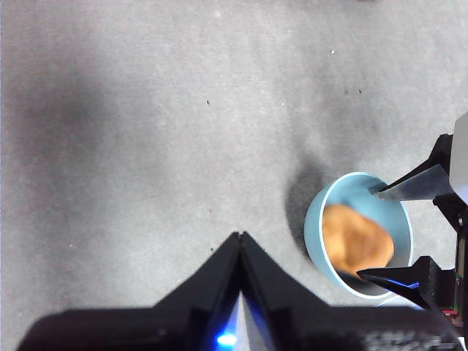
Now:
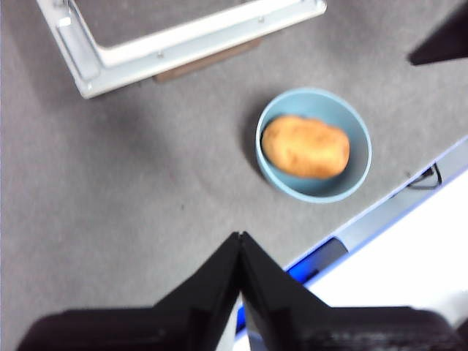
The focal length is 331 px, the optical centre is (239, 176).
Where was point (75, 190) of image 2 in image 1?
[106, 194]
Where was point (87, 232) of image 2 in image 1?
[104, 247]
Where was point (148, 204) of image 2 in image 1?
[179, 235]
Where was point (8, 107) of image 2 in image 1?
[60, 71]
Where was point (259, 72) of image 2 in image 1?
[320, 134]
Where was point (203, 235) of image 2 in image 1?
hidden
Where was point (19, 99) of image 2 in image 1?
[76, 66]
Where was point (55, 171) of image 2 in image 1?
[91, 164]
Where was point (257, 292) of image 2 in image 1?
on the gripper
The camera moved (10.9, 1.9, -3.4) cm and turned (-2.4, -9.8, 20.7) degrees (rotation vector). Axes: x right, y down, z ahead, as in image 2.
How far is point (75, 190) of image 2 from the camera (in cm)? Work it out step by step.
Same point in image 1: (106, 194)
Lens distortion: small
With the camera's turn undone = (106, 194) rotated by (2.4, 9.8, -20.7) degrees = (179, 213)
Disparity in x = 179 − 75 = 104 px
Pixels from centre = 179 − 239 = -60 px
Depth = (focal length × move right − pixels from centre × move ahead) ÷ disparity = (331 × 10.9 − (-60) × (-3.4)) ÷ 104 = (3607.9 − 204) ÷ 104 = 3403.9 ÷ 104 = 32.7 cm
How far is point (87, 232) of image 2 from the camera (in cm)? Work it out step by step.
Same point in image 1: (104, 247)
Lens distortion: small
With the camera's turn undone = (104, 247) rotated by (2.4, 9.8, -20.7) degrees = (195, 261)
Disparity in x = 195 − 87 = 108 px
Pixels from centre = 195 − 239 = -44 px
Depth = (focal length × move right − pixels from centre × move ahead) ÷ disparity = (331 × 10.9 − (-44) × (-3.4)) ÷ 108 = (3607.9 − 149.6) ÷ 108 = 3458.3 ÷ 108 = 32.0 cm
